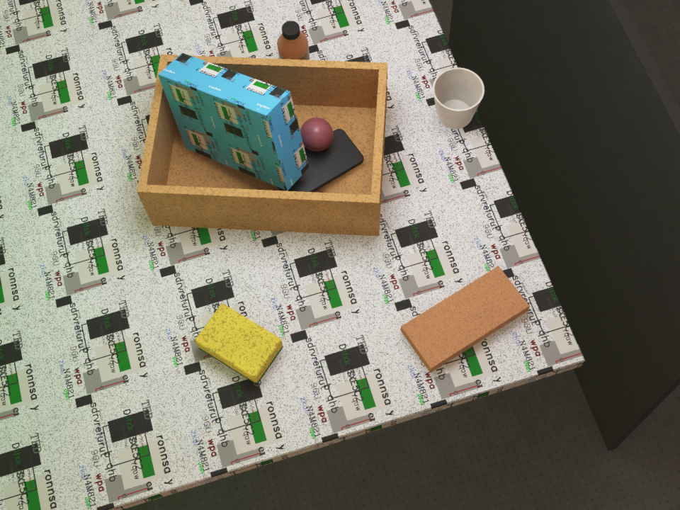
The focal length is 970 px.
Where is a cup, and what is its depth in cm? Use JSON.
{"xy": [457, 96], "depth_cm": 170.1}
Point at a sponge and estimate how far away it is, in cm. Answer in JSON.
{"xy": [239, 343], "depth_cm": 150.3}
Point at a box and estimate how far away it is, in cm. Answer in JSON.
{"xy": [464, 319], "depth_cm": 152.0}
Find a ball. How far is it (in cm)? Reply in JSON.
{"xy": [316, 134], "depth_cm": 159.9}
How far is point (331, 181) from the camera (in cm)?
165.1
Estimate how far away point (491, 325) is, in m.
1.514
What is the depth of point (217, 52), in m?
1.772
